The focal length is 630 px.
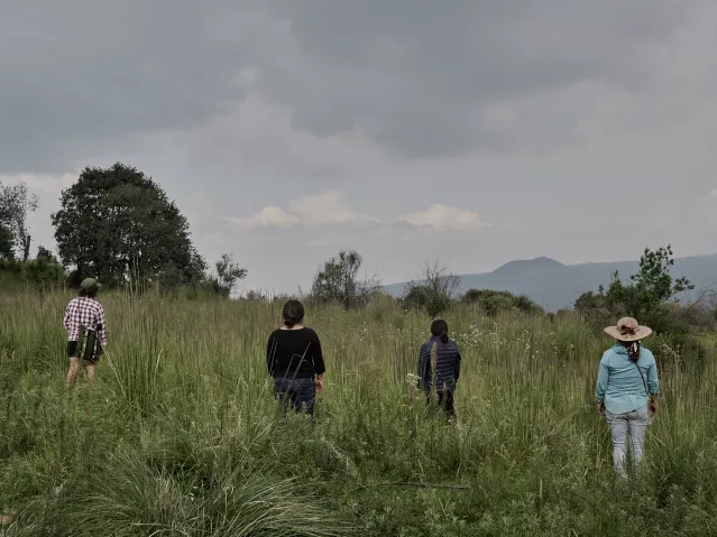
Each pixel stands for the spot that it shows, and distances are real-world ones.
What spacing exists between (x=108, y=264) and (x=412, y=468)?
3305cm

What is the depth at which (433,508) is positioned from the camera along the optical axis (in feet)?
14.6

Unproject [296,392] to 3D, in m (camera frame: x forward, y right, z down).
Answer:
(6.24, -0.61, 1.24)

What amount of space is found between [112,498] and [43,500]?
403 mm

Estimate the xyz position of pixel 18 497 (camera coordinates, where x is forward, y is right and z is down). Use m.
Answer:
(4.64, -2.52, 1.70)

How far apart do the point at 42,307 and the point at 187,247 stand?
25371 millimetres

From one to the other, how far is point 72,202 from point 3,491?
39.2 m

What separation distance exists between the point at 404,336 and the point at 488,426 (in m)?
5.25

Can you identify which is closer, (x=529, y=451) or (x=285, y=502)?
(x=285, y=502)

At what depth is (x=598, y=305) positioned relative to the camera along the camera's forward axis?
1668 centimetres

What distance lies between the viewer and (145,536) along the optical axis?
368 centimetres

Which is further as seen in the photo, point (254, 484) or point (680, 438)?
point (680, 438)

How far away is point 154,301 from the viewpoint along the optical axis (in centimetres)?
821

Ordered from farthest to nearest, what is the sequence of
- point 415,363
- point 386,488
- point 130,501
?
point 415,363 → point 386,488 → point 130,501

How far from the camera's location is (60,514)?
3642mm

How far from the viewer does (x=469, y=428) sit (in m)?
5.77

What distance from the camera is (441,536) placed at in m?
4.22

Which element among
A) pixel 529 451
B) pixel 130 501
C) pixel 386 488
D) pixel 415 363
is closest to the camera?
pixel 130 501

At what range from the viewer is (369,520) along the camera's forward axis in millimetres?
4199

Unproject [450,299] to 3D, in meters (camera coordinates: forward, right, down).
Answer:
(19.53, 2.86, 0.98)

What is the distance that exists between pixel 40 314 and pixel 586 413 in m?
8.93

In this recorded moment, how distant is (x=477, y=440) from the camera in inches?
226

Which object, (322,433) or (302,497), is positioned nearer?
(302,497)
